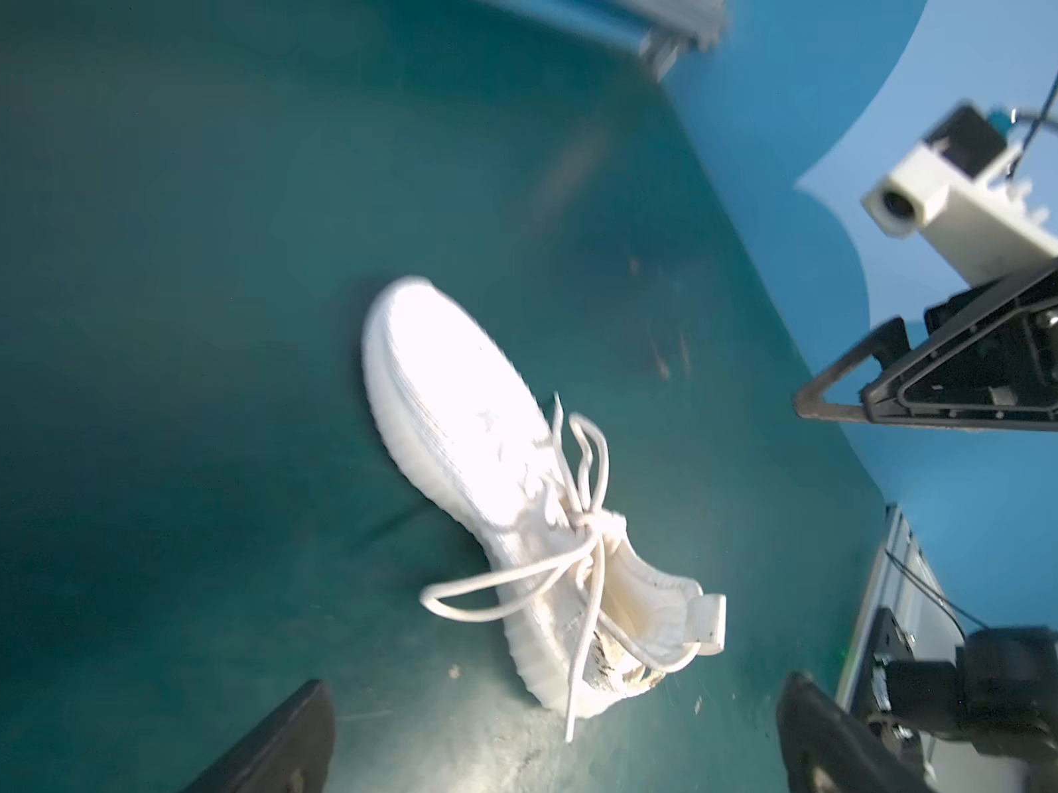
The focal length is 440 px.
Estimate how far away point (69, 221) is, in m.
0.184
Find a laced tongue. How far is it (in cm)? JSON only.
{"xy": [583, 506], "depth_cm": 23.0}
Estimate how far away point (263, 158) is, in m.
0.242
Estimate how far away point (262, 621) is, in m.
0.182
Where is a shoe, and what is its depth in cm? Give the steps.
Location: (609, 622)
Endpoints: (365, 322), (642, 692)
Apparent size = √((642 − 365)² + (692 − 322)²) = 462 px
Physical size ≈ 21.7 cm
Distance = focal length × physical size / apparent size = 440 × 21.7 / 462 = 20.7 cm
